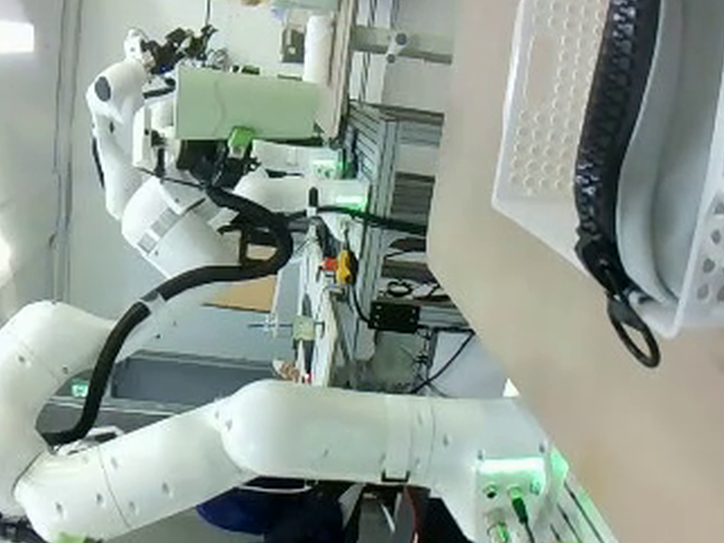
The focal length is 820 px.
Input: how far away is the point at (461, 366) from the grey pouch at (680, 95)
Output: 2.055 m
Input: Find the distance between the grey pouch at (680, 95) and the camera.
Output: 0.363 m
Input: Of the point at (62, 188) and the point at (418, 296), is the latter farther from the camera? True or false?
Output: false
Input: please estimate depth for the point at (677, 57)
Output: 0.356 m
